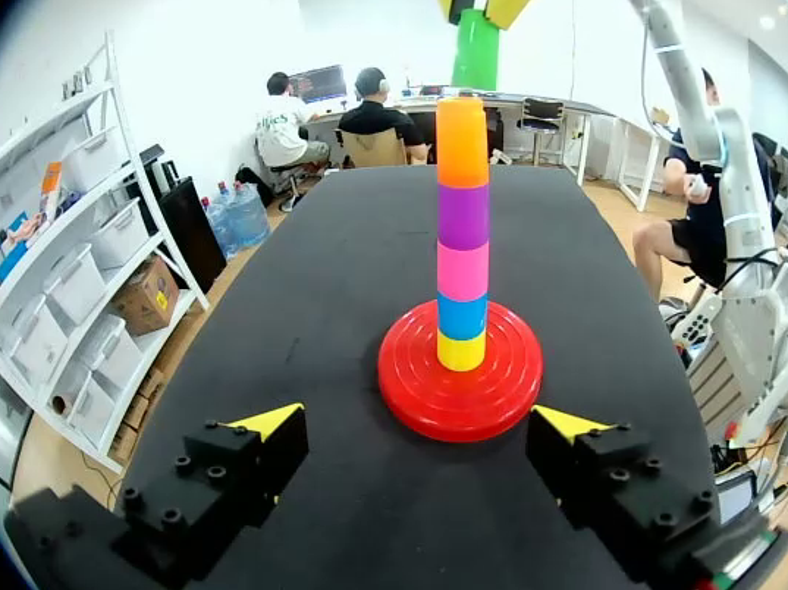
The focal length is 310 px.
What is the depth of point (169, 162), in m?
1.24
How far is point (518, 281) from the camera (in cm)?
41.5
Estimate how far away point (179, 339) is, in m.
1.27
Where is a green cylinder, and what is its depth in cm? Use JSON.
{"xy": [476, 34], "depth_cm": 12.3}
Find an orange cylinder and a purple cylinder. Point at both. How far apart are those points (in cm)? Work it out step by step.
Orange cylinder: pixel (462, 122), depth ≈ 16.0 cm
Purple cylinder: pixel (462, 206), depth ≈ 19.0 cm
Difference in the image plane ≈ 4.5 cm
Depth difference = 19.0 - 16.0 = 3.0 cm
Total distance = √(difference in the image plane² + depth difference²) = √(4.5² + 3.0²) = 5.4 cm
